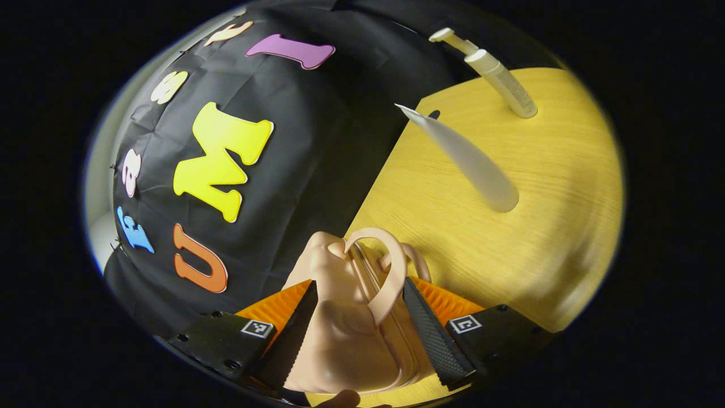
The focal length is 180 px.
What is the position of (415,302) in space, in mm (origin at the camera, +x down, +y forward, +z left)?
(74, 104, -37)

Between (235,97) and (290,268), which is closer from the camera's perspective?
(235,97)

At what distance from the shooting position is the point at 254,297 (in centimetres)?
52.7

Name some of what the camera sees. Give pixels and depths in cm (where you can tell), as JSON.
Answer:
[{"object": "wooden table", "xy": [538, 226]}, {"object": "white tube", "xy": [470, 161]}, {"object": "white pump bottle", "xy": [498, 79]}, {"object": "peach-pink suitcase", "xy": [345, 340], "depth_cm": 10.3}]

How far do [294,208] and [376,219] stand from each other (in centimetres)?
23.0

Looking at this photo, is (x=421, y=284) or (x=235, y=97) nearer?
(x=421, y=284)

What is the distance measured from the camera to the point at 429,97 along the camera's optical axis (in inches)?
18.42

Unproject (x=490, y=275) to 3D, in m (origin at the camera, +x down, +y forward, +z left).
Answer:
(0.090, 0.159, -0.153)

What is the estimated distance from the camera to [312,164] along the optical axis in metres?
0.465

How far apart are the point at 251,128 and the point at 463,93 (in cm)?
57.6

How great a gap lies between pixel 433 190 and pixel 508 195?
165 mm

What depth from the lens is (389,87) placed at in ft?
1.542

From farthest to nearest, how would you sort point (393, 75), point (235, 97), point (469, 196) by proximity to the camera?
point (393, 75)
point (235, 97)
point (469, 196)

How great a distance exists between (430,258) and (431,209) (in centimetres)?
9.8

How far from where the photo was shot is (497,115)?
0.224m

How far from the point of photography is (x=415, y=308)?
10.2 cm

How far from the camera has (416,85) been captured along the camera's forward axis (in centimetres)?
46.2

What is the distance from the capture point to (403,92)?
0.485 m
